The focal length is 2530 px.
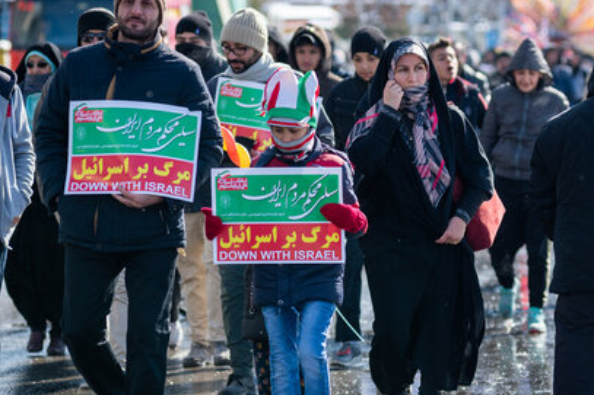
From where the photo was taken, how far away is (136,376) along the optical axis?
1046cm

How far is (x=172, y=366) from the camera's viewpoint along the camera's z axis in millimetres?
14850

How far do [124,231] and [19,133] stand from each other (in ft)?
6.32

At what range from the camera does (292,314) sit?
35.8ft

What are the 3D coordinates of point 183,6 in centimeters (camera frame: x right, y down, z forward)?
(-176, -295, 3905)

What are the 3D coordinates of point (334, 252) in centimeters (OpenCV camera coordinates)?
(16, 23, 1069)

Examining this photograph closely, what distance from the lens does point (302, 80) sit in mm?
10760

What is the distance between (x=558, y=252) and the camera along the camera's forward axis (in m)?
10.9

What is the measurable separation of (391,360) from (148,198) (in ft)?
5.29

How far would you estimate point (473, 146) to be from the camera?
11.5 metres

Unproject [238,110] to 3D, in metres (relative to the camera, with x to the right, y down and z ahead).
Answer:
(-0.31, -0.46, 13.42)

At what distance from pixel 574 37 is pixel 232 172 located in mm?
35807

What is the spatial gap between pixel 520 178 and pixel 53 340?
3445 mm

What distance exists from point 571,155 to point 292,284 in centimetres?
130

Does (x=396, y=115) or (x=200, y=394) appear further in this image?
(x=200, y=394)

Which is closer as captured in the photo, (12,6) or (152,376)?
(152,376)

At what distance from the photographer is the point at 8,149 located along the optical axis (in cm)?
1197

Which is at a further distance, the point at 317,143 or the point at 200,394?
the point at 200,394

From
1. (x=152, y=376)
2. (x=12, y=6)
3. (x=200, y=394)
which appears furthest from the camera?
(x=12, y=6)

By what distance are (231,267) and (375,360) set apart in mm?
2093

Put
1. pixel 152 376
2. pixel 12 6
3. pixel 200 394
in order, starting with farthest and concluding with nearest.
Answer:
pixel 12 6
pixel 200 394
pixel 152 376

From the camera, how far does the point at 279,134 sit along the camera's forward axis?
35.4ft

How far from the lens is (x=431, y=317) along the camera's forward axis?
11.4 meters
